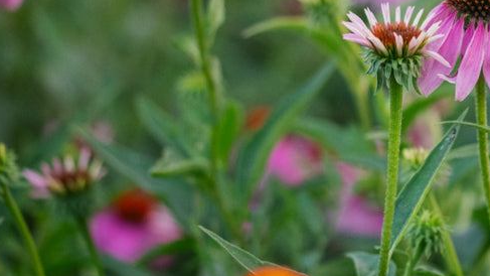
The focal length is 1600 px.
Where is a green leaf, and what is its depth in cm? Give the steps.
Position in the image: (276, 131)
Edges: (240, 195), (327, 62)
Span in pixels = sqrt((327 - 240)**2 + (195 - 62)**2) = 159 px
True span ~ 7.5 cm
Depth = focal length * true span / span in pixels = 1600 * 7.5 / 159 = 75.5 cm
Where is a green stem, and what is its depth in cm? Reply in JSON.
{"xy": [390, 193], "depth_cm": 56.6}
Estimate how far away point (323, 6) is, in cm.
74.8
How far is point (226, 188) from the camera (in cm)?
75.8
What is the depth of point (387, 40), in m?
0.560
